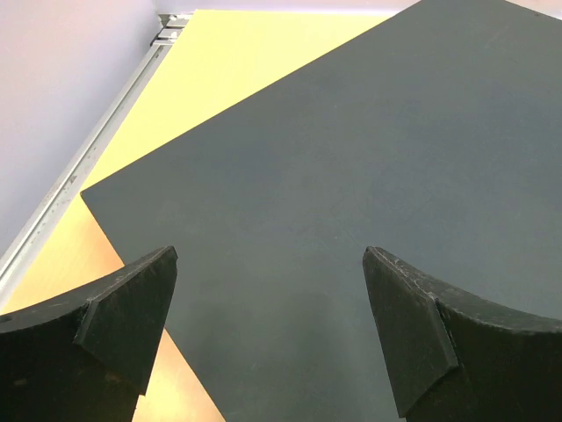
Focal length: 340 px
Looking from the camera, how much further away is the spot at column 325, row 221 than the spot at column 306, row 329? 37 mm
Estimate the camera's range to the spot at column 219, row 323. 186 mm
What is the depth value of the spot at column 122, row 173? 257 mm
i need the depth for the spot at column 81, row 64 360 mm
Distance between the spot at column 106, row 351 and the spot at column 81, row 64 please 371 mm
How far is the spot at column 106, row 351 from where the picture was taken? 93 mm
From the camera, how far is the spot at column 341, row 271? 196 mm
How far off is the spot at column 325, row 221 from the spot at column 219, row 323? 86 mm
